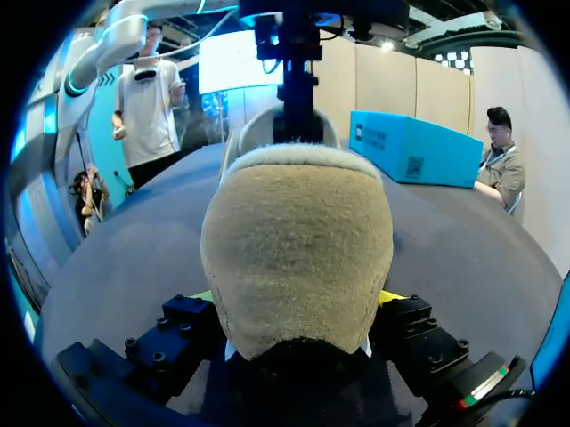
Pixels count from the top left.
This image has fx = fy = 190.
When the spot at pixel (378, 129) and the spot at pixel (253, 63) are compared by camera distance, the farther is the spot at pixel (253, 63).
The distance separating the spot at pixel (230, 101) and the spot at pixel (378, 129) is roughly 2.00 metres.
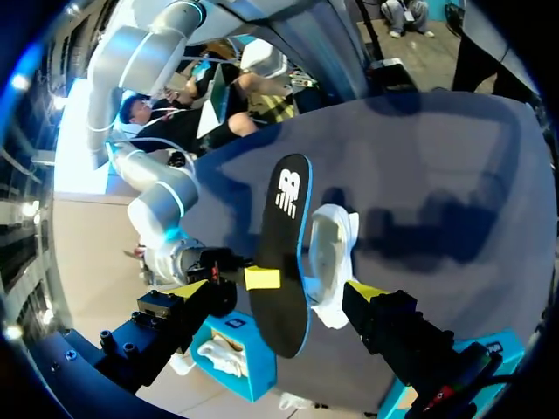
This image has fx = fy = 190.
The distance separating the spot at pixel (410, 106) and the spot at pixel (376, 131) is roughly 0.13 metres.
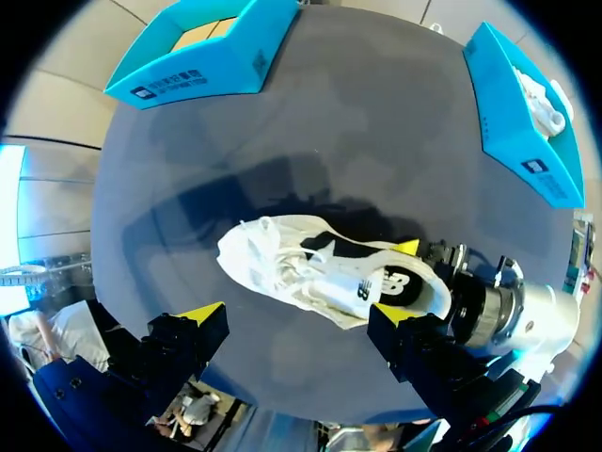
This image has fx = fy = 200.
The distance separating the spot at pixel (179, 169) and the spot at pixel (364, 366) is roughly 0.49 metres.
